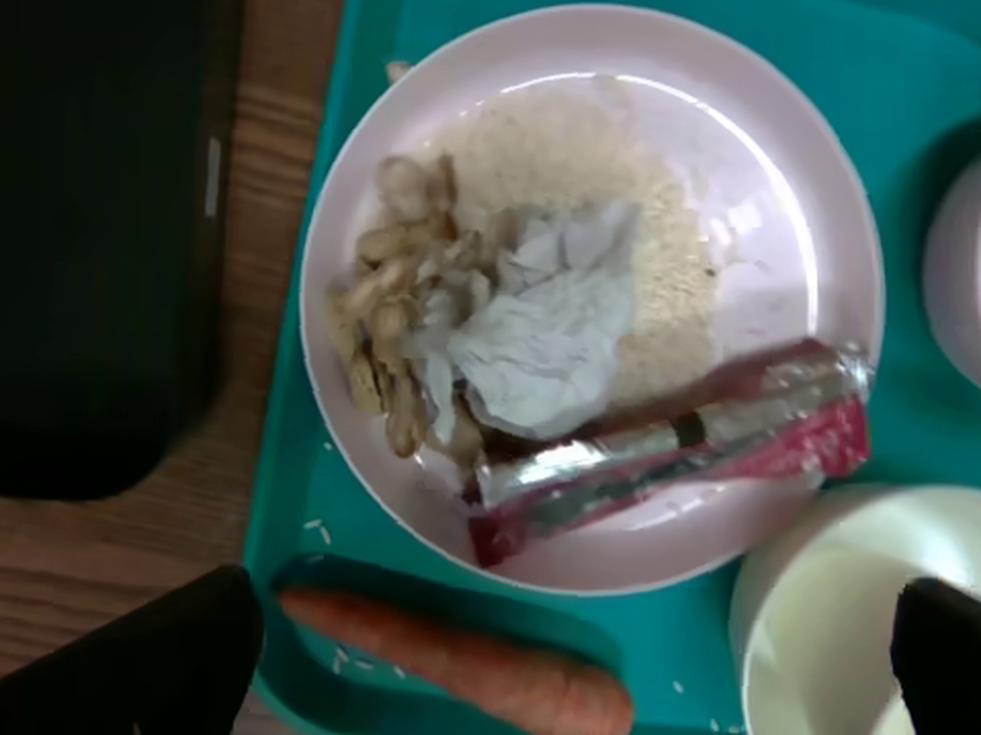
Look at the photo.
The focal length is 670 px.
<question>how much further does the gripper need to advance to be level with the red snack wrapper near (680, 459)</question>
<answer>9 cm</answer>
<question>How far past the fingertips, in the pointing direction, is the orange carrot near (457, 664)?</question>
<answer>8 cm</answer>
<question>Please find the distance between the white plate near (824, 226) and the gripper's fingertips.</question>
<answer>18 cm</answer>
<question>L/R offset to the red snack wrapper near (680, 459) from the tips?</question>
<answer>right: 3 cm</answer>
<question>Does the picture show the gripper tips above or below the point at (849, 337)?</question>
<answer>below</answer>
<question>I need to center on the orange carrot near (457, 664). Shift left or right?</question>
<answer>left</answer>
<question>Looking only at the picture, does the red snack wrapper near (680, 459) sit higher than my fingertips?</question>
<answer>yes</answer>
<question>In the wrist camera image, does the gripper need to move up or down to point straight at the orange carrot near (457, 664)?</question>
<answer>down</answer>
